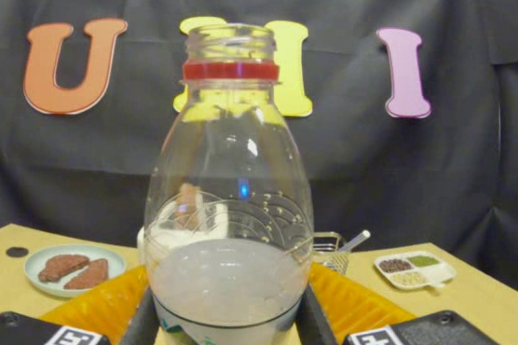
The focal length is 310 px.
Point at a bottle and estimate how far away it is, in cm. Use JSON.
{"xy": [229, 213], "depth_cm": 8.8}
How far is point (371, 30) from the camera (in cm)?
75.8
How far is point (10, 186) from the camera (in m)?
0.732
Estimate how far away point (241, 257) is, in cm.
8.8
